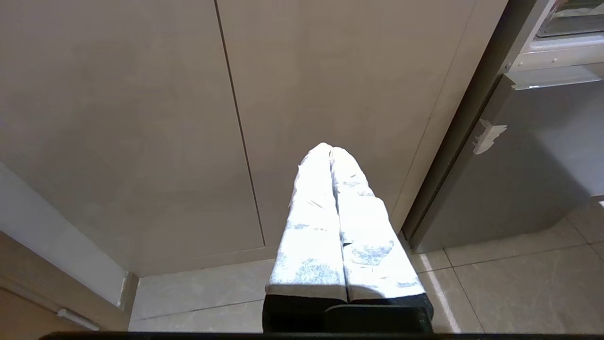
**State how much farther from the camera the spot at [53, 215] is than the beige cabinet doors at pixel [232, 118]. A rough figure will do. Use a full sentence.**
The spot at [53, 215] sits deeper in the scene than the beige cabinet doors at pixel [232, 118], by 114 millimeters.

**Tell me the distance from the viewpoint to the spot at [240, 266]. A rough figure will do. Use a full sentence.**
The spot at [240, 266] has a depth from the camera of 1209 millimeters.

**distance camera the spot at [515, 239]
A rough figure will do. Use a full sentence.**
The photo places the spot at [515, 239] at a depth of 1294 millimeters.

